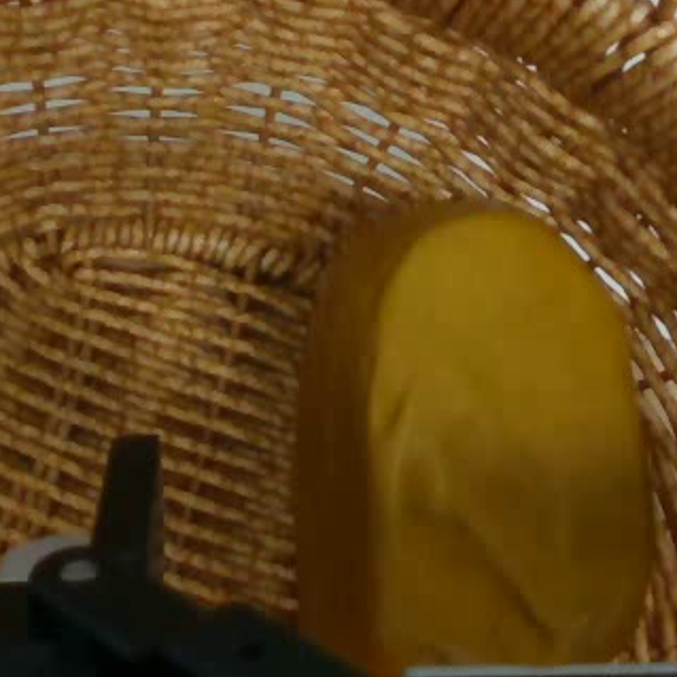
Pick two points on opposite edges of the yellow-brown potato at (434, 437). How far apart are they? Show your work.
Real span ~ 6.0 cm
Edge pixels: (297, 445), (642, 426)
Span in pixels = sqrt((642 - 297)**2 + (445 - 426)**2) = 346 px
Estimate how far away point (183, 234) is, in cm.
24.9
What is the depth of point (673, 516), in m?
0.234
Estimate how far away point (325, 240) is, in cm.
24.8
